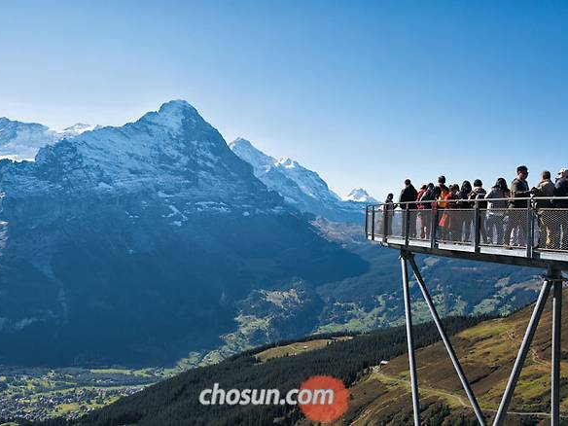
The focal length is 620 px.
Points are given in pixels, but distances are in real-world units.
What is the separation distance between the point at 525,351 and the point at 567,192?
5194 millimetres

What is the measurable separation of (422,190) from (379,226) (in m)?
2.95

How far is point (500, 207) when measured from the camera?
65.8 feet

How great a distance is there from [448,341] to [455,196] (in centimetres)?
593

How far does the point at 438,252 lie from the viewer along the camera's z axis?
22.5 m

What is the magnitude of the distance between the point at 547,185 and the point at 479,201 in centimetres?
219

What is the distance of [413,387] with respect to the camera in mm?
26460

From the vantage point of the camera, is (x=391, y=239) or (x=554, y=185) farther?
(x=391, y=239)

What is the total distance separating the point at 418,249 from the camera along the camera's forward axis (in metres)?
24.7

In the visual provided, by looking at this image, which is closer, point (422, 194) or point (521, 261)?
point (521, 261)

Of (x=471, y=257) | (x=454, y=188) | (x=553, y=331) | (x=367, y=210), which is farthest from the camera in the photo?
(x=367, y=210)

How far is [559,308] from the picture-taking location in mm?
17177

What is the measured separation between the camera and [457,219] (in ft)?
69.6

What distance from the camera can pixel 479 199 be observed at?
62.4 feet

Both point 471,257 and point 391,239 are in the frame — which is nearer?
point 471,257

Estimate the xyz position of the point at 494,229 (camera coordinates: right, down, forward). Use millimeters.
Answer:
(6463, 491, 19113)

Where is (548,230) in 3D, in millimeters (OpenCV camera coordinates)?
(7202, 463, 17015)

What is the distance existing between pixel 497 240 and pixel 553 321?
2.94 m

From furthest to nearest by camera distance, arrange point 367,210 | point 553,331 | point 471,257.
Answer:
1. point 367,210
2. point 471,257
3. point 553,331

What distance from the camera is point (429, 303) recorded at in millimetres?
25435

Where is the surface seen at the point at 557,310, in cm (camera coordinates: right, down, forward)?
(749, 267, 1707)

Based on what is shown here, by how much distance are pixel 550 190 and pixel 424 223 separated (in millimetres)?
5921

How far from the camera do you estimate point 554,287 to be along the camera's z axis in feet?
56.6
